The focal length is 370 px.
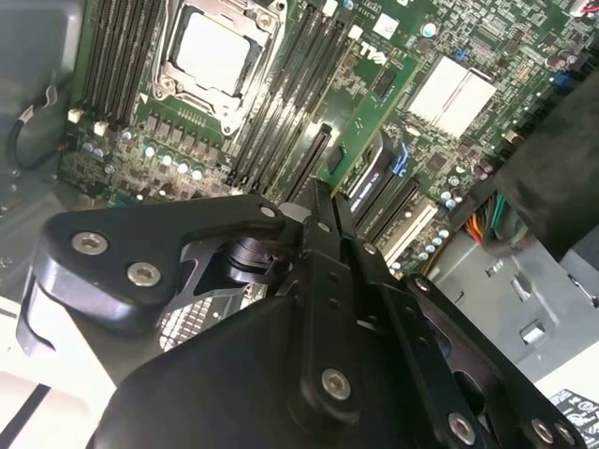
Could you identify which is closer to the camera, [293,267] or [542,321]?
[293,267]

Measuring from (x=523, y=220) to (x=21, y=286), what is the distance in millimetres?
311

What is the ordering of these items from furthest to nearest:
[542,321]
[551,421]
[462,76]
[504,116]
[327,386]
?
1. [504,116]
2. [462,76]
3. [542,321]
4. [551,421]
5. [327,386]

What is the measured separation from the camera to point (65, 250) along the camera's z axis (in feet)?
0.230

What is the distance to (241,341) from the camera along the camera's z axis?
0.074 m

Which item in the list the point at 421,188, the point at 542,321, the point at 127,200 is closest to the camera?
the point at 542,321

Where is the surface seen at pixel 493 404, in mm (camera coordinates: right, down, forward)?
(48, 45, 91)

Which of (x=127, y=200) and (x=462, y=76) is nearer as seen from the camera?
(x=462, y=76)

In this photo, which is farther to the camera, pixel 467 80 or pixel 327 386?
pixel 467 80

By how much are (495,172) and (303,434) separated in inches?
10.69

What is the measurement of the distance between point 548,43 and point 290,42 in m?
0.168

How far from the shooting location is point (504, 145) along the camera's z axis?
0.272m

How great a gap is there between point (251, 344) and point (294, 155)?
0.761 feet

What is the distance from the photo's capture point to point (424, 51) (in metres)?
0.243

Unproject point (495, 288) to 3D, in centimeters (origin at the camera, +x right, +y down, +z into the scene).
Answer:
(13.5, 4.6, 25.2)

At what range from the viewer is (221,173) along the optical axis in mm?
308

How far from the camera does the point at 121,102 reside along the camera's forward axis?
28.2 centimetres

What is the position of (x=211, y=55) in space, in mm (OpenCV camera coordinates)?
(-59, -114, 252)

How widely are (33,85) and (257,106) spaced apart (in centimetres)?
15.0

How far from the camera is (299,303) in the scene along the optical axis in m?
0.086

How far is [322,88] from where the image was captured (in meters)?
0.264

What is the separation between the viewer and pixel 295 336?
0.252 feet
